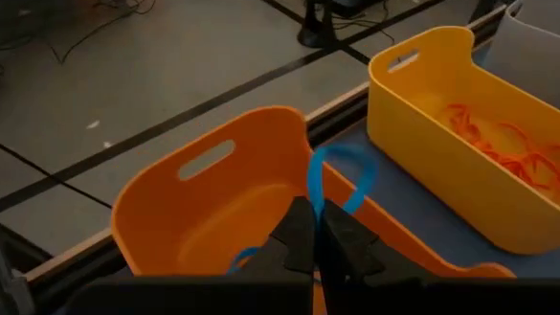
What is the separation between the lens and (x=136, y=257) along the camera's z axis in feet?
0.57

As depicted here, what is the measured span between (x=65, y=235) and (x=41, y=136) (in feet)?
2.05

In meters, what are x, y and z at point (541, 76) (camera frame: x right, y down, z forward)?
(0.280, -0.087, 0.321)

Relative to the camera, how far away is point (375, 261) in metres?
0.06

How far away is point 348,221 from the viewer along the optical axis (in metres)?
0.09

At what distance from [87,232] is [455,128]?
1.30m

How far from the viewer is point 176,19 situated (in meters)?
2.22

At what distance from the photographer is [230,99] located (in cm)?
166.0

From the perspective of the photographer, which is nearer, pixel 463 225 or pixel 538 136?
pixel 463 225

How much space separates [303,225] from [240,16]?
240.3cm

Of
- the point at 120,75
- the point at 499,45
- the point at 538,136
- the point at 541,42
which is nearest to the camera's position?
the point at 538,136

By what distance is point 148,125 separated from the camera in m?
1.55

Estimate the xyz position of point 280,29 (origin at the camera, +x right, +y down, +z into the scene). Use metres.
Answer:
(0.008, -0.871, 2.112)

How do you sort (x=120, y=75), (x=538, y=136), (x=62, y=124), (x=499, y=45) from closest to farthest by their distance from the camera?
(x=538, y=136) < (x=499, y=45) < (x=62, y=124) < (x=120, y=75)

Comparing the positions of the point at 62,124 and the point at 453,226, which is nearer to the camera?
the point at 453,226

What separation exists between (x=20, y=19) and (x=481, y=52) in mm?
2905

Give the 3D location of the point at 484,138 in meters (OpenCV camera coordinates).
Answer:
(0.208, -0.019, 0.307)

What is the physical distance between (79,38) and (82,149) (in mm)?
1049

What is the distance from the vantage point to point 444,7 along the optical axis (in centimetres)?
229.6

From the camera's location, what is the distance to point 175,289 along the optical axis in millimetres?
35

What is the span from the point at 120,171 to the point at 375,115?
134.9cm

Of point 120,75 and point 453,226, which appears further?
point 120,75

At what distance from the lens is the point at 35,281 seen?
217 mm
